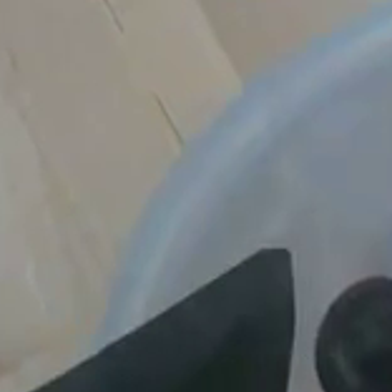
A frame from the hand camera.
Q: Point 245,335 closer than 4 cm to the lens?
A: No
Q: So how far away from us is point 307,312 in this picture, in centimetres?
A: About 17.0 cm
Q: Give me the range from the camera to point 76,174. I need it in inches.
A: About 7.6 in
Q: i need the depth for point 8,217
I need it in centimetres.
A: About 19.7 cm
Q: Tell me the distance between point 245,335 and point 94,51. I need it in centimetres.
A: About 12.1 cm
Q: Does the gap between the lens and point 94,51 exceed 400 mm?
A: No
